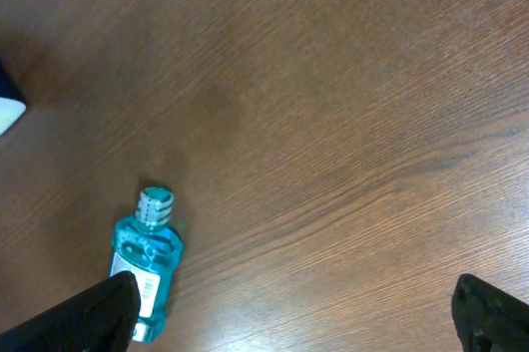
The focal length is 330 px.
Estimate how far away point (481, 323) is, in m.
0.081
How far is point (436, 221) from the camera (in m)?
0.267
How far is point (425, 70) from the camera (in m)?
0.247
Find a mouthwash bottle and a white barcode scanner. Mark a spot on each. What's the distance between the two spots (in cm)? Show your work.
Mouthwash bottle: pixel (148, 245), depth ≈ 31.9 cm
White barcode scanner: pixel (1, 101), depth ≈ 34.4 cm
Difference in the image plane ≈ 22.6 cm
Depth difference = 34.4 - 31.9 = 2.5 cm
Distance = √(difference in the image plane² + depth difference²) = √(22.6² + 2.5²) = 22.7 cm
